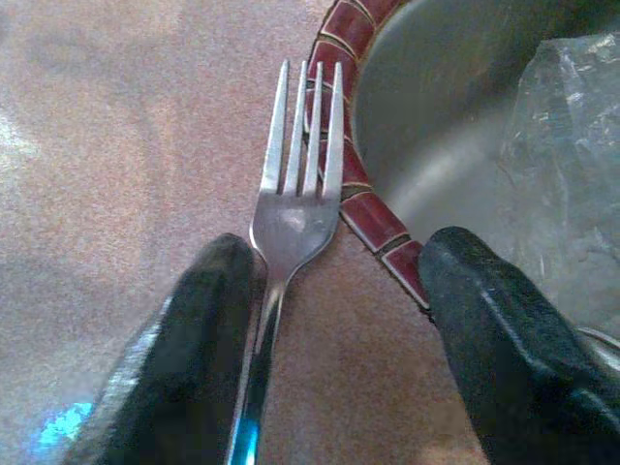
**Does the spot at (251, 355) lie beyond 20 cm of the camera? Answer in JSON.**
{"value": false}

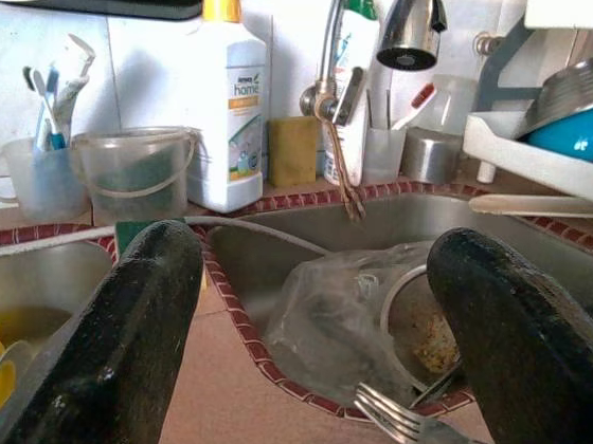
**Does the spot at (473, 301) lie beyond 18 cm of the camera? Answer in JSON.**
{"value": false}

